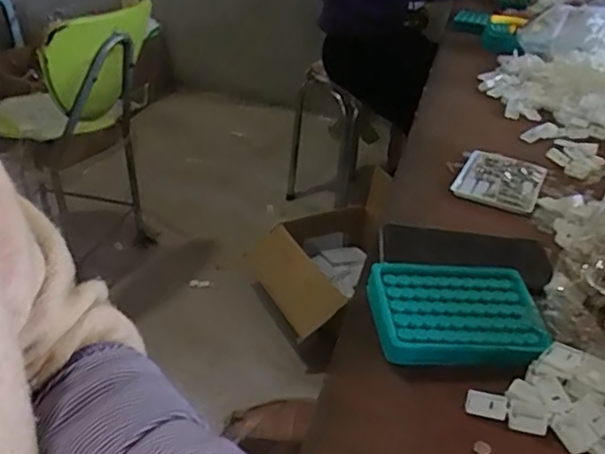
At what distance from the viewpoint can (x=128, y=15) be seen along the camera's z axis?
142.7 cm

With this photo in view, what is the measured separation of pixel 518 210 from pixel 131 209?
146.2cm

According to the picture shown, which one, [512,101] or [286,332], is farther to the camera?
[286,332]

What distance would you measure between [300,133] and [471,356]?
2.060 meters

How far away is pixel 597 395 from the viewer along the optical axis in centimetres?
43.8

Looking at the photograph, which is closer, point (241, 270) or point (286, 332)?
point (286, 332)

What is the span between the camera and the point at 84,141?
181.3cm

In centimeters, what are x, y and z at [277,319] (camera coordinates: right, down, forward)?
(-7.0, 25.6, 167.2)

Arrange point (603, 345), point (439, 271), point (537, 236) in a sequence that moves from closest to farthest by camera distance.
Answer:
point (603, 345) < point (439, 271) < point (537, 236)

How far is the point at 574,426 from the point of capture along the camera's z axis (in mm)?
426

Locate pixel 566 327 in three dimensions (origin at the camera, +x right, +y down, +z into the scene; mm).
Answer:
(208, 79, 475)

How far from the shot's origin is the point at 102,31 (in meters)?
1.385

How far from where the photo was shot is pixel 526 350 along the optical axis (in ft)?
1.565

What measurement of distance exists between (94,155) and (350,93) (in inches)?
32.19

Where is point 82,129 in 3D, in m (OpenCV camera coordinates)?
(-0.559, -0.250, 1.539)

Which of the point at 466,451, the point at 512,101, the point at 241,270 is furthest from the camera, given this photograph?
the point at 241,270

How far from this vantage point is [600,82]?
1073mm

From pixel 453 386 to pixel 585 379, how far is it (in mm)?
94

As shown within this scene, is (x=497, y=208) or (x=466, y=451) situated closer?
(x=466, y=451)

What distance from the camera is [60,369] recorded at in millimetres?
340

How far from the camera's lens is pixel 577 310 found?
0.469 m

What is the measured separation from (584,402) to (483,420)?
7.8 centimetres

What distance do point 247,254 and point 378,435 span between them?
147.0 centimetres
